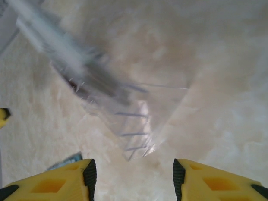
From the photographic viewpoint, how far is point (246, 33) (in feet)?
0.464

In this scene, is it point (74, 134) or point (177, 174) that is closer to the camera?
point (177, 174)

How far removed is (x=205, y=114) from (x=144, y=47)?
10.6cm

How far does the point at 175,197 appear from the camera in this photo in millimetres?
183

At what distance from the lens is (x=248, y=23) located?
0.140 m

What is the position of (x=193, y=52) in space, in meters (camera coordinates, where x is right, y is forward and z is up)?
(0.059, 0.170, 0.048)

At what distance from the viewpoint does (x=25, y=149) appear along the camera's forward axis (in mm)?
478

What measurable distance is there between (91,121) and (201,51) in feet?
0.639

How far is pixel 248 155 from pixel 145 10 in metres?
0.188

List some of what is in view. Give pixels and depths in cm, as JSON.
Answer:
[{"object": "rack", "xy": [134, 123], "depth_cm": 22.0}]

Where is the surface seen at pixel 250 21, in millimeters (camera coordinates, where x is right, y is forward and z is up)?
(96, 140, 65)

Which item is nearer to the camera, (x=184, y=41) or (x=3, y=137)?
(x=184, y=41)

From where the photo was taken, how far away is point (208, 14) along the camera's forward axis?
0.161m

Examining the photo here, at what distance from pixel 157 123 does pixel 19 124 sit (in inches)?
19.01

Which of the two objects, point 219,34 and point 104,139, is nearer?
point 219,34

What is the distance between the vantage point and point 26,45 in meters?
0.460

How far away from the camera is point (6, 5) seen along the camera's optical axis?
43.6 centimetres

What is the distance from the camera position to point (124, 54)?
22.9 cm
